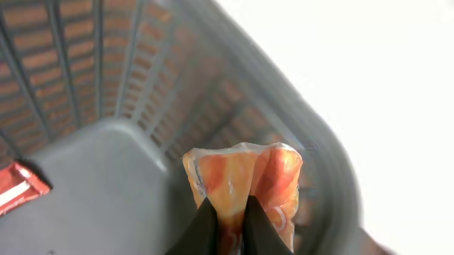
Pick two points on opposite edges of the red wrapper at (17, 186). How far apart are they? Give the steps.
True size ≈ 4.6 cm
Opposite edges: (7, 167), (25, 202)
Size in the image = √((25 - 7)² + (202 - 167)²) = 39 px
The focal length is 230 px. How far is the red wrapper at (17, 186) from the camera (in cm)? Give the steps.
Distance = focal length · true size / size in the image = 230 · 4.6 / 39 = 27.1 cm
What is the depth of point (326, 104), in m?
0.465
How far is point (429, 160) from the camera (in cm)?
40.5
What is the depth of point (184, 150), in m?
0.341
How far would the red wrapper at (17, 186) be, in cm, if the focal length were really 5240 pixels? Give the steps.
Distance = focal length · true size / size in the image = 5240 · 4.6 / 39 = 618.1 cm
